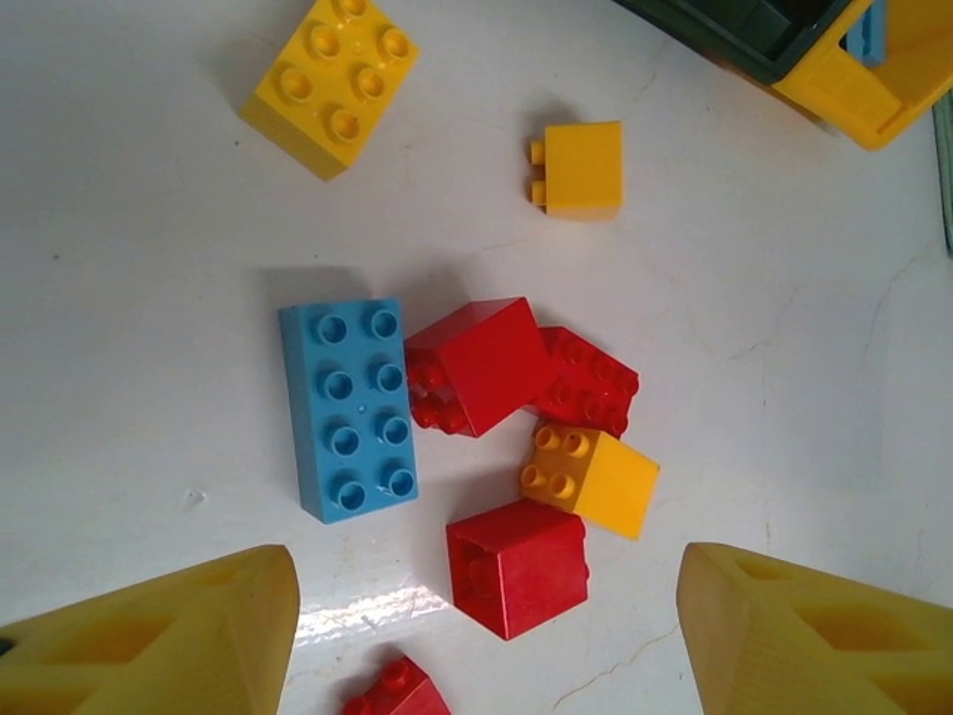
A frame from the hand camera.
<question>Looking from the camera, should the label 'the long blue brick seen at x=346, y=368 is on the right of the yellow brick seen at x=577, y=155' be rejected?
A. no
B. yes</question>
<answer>B</answer>
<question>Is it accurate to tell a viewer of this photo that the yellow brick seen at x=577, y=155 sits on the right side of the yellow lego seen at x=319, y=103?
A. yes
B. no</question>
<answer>A</answer>
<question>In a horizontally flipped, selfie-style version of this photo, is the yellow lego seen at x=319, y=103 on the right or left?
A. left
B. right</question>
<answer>B</answer>
